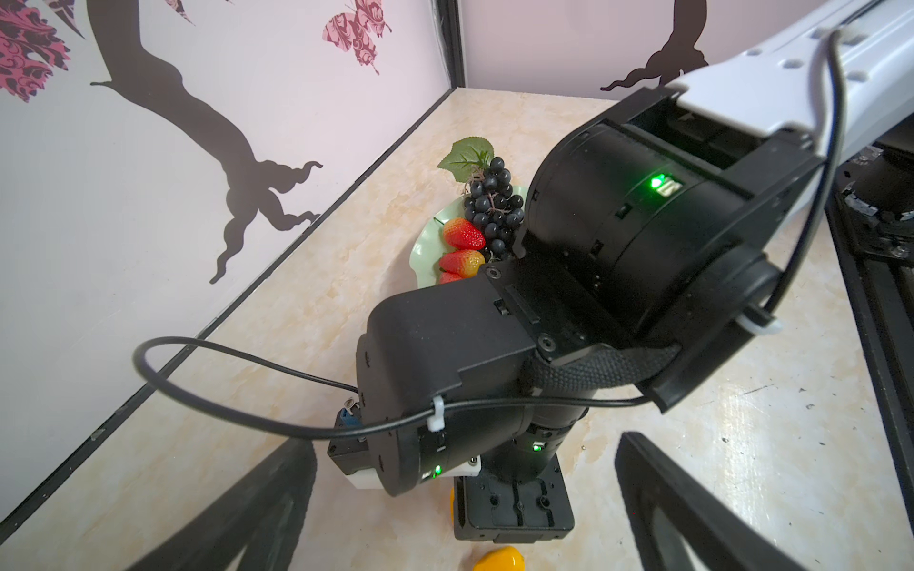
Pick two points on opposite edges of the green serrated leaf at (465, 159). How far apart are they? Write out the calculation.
Physical span ≈ 6.3 cm
Edge pixels: (454, 176), (482, 137)
Span in the image = √((482 − 454)² + (176 − 137)²) = 48 px
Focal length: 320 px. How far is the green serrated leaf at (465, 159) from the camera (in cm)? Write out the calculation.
Distance = focal length × physical span ÷ span in the image = 320 × 6.3 ÷ 48 = 42.0 cm
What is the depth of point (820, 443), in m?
0.277
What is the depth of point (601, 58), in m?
0.715
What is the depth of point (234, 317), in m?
0.444
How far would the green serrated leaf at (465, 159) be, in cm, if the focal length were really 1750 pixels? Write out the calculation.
Distance = focal length × physical span ÷ span in the image = 1750 × 6.3 ÷ 48 = 229.7 cm
